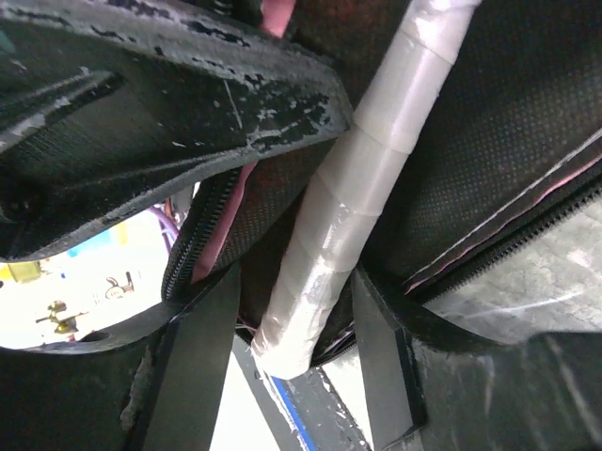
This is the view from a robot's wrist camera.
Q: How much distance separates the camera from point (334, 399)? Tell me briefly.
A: Close to 197 millimetres.
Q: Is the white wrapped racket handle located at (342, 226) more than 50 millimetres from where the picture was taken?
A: Yes.
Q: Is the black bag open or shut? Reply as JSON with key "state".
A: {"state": "open"}
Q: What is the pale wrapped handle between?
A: The two black gripper fingers
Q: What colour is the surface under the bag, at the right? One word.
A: Grey
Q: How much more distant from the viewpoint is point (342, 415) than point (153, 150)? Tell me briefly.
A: About 124 millimetres further away.
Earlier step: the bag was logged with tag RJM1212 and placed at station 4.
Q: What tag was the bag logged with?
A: The bag was logged with tag RJM1212.
